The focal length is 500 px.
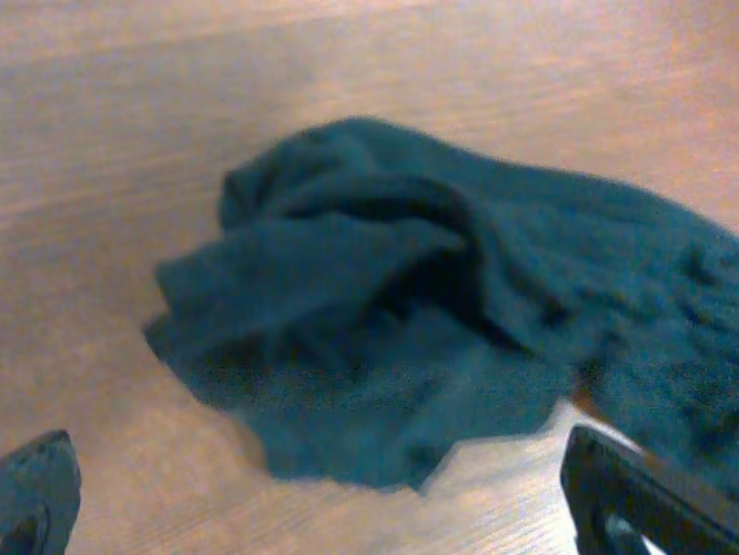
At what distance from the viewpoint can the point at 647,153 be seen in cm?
31.1

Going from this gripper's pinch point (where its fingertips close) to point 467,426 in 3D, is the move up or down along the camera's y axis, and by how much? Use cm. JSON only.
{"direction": "down", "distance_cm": 2.7}

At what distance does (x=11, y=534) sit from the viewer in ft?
0.244

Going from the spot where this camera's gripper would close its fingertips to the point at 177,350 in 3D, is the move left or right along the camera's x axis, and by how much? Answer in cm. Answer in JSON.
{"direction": "left", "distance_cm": 6.6}

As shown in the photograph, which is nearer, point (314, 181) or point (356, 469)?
point (356, 469)

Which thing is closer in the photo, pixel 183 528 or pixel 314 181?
pixel 183 528

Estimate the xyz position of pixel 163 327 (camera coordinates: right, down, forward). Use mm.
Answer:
(-85, 21, 198)

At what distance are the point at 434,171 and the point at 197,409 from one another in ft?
0.518

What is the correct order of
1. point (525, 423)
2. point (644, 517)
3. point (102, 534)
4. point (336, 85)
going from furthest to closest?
point (336, 85) → point (525, 423) → point (102, 534) → point (644, 517)

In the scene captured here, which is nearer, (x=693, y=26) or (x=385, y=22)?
(x=385, y=22)

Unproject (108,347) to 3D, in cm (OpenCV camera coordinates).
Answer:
(-10.8, 2.9, 19.7)

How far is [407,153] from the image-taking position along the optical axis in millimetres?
253

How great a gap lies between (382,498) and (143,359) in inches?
4.40

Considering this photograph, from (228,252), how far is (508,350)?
0.416 ft

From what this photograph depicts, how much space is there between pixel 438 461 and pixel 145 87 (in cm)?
23.2

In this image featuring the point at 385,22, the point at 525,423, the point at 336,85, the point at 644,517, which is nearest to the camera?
the point at 644,517

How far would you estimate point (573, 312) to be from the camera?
234 millimetres

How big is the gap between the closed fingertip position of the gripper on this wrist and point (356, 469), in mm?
105

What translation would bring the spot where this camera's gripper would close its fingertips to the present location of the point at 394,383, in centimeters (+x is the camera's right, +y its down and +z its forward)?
(1.9, 0.8, 10.4)

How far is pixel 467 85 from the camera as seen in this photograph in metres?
0.302

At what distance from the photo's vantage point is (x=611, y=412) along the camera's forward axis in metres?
0.235

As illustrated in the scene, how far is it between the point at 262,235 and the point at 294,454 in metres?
0.088

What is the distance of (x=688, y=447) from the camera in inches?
9.22

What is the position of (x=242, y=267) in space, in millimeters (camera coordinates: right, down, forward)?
(-53, -4, 202)

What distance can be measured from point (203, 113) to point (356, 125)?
80mm

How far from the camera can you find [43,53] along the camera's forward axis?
0.812 ft

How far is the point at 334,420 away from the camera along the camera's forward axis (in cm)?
19.2
